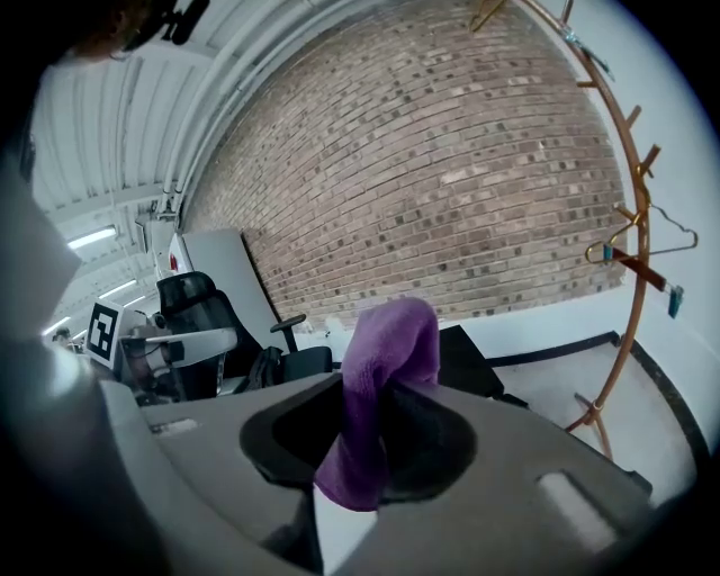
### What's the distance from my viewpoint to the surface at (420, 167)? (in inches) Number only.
26.3

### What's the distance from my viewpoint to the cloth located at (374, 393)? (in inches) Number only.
3.4

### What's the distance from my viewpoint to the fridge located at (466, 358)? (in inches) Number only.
18.3

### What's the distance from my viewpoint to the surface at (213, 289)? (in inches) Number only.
30.4

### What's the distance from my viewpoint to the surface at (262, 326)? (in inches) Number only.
52.9

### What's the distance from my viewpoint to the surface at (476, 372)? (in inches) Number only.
15.7

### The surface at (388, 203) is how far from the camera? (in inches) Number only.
31.2

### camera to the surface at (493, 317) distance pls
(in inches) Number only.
30.6

